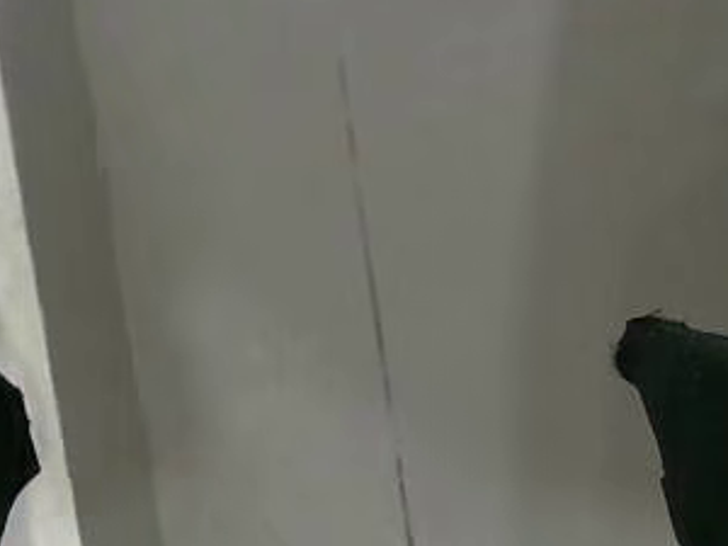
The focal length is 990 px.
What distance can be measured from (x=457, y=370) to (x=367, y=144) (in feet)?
0.434

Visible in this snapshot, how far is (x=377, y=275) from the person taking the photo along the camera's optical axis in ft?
1.817

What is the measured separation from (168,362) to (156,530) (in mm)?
106

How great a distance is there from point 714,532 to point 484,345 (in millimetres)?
451

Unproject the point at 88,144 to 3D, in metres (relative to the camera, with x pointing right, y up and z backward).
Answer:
(-0.164, 0.076, -0.582)

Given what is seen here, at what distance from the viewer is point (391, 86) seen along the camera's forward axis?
53.6 cm

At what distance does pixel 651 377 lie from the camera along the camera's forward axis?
0.107 metres

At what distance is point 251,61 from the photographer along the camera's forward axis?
557 millimetres

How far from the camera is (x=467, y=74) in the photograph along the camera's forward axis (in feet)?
1.717

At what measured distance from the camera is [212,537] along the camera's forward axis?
602 mm

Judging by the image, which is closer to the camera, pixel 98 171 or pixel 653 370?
pixel 653 370

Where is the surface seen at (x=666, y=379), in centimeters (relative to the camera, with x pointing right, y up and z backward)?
(3.0, -1.1, -10.2)

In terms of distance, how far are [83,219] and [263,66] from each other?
0.138 metres

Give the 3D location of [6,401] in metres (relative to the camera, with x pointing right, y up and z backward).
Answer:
(-0.036, -0.013, -0.096)

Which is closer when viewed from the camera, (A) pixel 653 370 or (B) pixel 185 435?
(A) pixel 653 370

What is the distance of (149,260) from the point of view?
59.4cm

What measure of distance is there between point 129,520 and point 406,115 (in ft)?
0.948

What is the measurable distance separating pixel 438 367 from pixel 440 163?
0.111 metres

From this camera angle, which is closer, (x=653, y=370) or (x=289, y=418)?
(x=653, y=370)

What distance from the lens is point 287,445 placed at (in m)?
0.582

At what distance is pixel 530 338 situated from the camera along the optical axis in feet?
1.750
